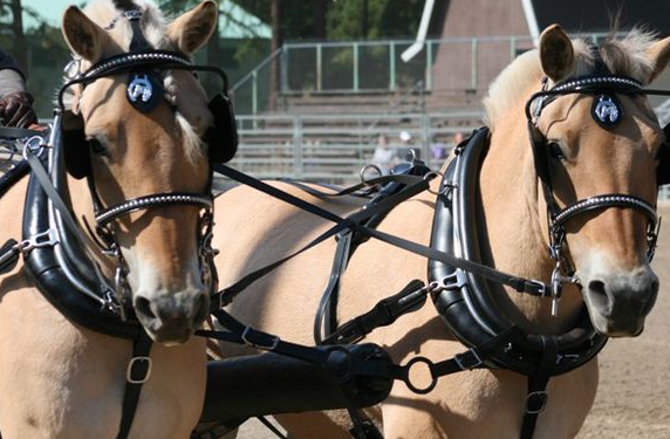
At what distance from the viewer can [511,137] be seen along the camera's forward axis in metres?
7.44

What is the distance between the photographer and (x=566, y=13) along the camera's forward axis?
6051 cm

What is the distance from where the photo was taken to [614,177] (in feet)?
21.6

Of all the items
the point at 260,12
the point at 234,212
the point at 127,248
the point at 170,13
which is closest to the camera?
the point at 127,248

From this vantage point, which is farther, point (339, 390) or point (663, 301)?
point (663, 301)

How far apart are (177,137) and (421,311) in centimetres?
184

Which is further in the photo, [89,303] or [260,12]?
[260,12]

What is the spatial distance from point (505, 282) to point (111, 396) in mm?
1438

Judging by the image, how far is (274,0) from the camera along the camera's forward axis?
2655 inches

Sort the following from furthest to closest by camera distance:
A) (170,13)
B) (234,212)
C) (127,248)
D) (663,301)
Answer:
(663,301)
(234,212)
(170,13)
(127,248)

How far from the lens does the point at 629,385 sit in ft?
48.9

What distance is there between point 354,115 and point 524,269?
4639cm

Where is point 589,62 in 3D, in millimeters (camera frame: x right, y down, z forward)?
(762, -469, 7014)

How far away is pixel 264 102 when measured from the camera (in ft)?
195

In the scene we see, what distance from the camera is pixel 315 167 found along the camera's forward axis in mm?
46625

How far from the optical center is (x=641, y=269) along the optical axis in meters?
6.42

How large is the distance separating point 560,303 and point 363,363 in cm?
65

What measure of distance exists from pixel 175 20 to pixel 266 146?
4146 centimetres

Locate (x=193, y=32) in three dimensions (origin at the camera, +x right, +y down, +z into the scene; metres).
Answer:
(-0.38, -0.51, 6.33)

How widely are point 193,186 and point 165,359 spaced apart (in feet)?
2.45

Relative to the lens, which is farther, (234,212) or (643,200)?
(234,212)

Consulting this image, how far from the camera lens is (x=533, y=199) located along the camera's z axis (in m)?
7.10

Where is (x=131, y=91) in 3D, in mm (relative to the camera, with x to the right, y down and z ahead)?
(-519, -326, 5993)
